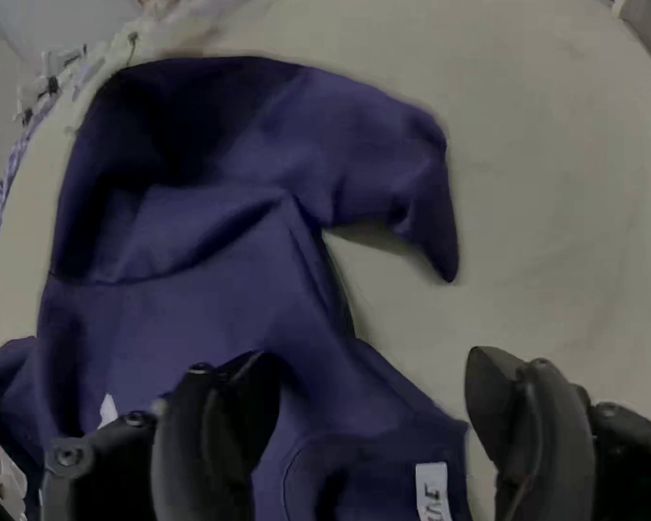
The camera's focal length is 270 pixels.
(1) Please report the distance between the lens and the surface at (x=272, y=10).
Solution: It's 24.1 cm away.
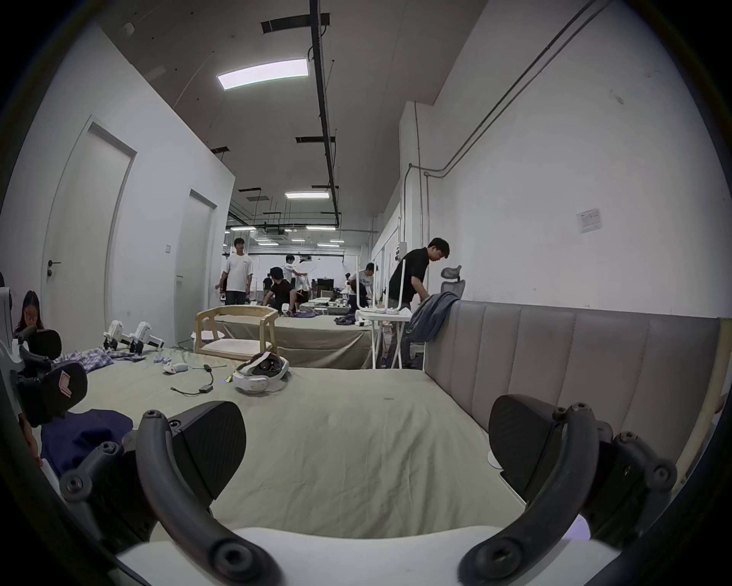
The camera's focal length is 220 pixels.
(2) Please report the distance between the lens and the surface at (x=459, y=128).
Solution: It's 275.1 cm away.
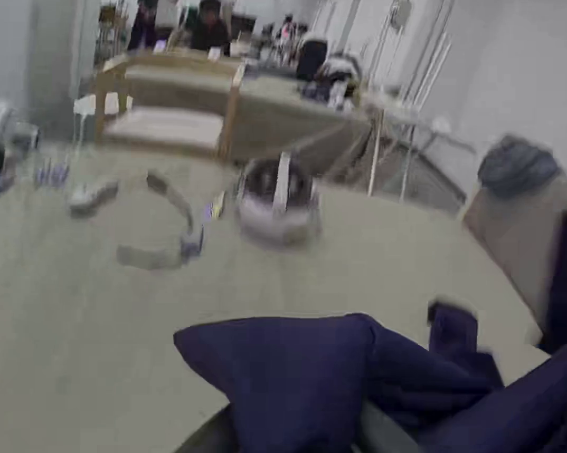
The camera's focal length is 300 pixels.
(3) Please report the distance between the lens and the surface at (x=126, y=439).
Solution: It's 26.4 cm away.
